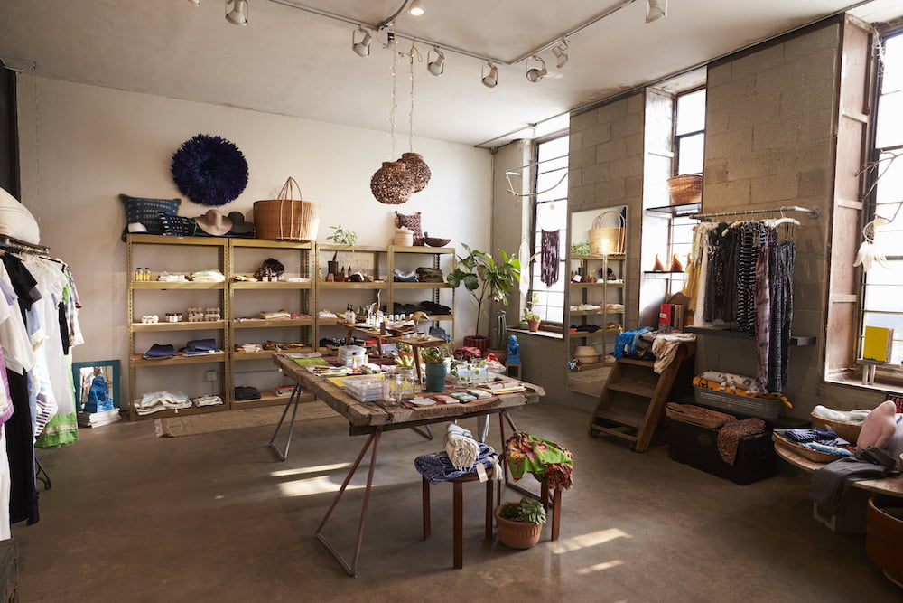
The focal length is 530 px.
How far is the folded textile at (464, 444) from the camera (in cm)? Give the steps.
Endpoints: (459, 426), (459, 470)
Physical span ≈ 22.7 cm
Apparent span = 470 - 426 = 44 px
Distance = focal length × physical span / apparent span = 530 × 22.7 / 44 = 273.4 cm
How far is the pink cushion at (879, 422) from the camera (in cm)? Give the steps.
Endpoints: (886, 400), (886, 449)
Physical span ≈ 28.4 cm
Apparent span = 449 - 400 = 49 px
Distance = focal length × physical span / apparent span = 530 × 28.4 / 49 = 307.2 cm
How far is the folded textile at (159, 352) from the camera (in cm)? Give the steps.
Endpoints: (143, 353), (177, 352)
Physical span ≈ 33.6 cm
Apparent span = √((177 - 143)² + (353 - 352)²) = 34 px
Distance = focal length × physical span / apparent span = 530 × 33.6 / 34 = 523.8 cm
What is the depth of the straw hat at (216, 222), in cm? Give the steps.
Endpoints: (195, 222), (232, 222)
Physical span ≈ 37.9 cm
Apparent span = 232 - 195 = 37 px
Distance = focal length × physical span / apparent span = 530 × 37.9 / 37 = 542.9 cm
